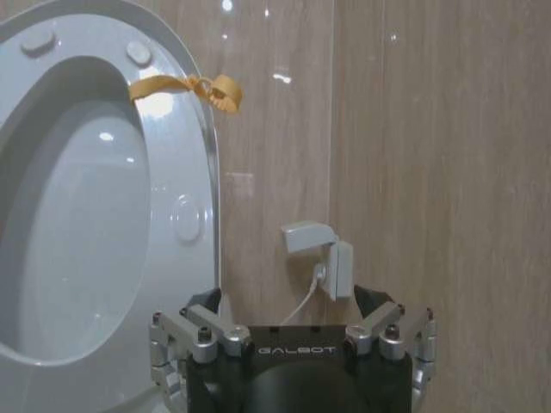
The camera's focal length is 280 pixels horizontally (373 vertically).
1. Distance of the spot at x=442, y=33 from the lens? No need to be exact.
396 mm
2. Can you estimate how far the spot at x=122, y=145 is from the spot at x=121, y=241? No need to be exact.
107 mm
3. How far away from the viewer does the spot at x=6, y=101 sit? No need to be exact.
351 mm
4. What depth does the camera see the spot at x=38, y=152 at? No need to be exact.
375 mm
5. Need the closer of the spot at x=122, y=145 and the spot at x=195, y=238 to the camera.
The spot at x=195, y=238
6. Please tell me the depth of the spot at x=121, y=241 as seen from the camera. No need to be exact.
390 mm
